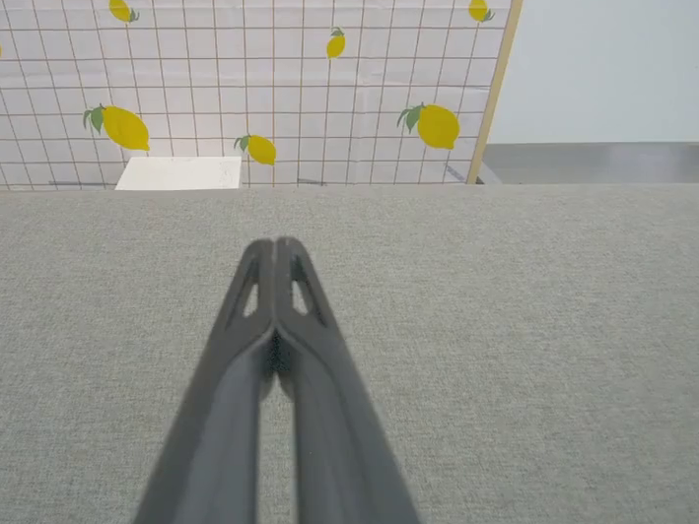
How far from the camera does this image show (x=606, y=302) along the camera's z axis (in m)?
0.34

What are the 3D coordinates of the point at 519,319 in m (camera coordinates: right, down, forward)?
(0.099, 0.033, 0.315)

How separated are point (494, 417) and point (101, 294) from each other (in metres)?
0.24

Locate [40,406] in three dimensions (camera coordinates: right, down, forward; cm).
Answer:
(-15.8, 7.6, 22.9)

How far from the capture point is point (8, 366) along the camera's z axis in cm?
24.4

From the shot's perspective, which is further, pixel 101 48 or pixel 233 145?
pixel 233 145

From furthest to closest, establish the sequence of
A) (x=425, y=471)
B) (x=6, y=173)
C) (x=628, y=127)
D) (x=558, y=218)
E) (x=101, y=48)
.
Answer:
(x=628, y=127), (x=6, y=173), (x=101, y=48), (x=558, y=218), (x=425, y=471)

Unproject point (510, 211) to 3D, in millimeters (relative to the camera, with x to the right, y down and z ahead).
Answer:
(128, -43, 422)

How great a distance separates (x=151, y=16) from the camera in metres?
0.72

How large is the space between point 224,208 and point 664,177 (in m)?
1.29

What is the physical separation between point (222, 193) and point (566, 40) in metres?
0.94

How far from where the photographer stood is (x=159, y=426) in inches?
9.04

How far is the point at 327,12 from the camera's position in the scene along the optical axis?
770 mm

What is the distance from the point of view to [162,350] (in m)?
0.27

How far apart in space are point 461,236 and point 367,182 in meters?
0.63

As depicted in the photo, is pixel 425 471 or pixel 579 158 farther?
pixel 579 158

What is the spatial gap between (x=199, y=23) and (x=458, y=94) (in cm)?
47.8

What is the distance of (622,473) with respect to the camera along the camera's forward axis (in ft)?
0.81

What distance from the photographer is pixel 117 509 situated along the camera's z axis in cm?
19.9

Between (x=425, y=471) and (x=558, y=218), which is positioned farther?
(x=558, y=218)

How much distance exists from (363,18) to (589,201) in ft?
1.70

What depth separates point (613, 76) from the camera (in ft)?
3.69

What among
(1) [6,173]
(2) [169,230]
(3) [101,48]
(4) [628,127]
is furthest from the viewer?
(4) [628,127]
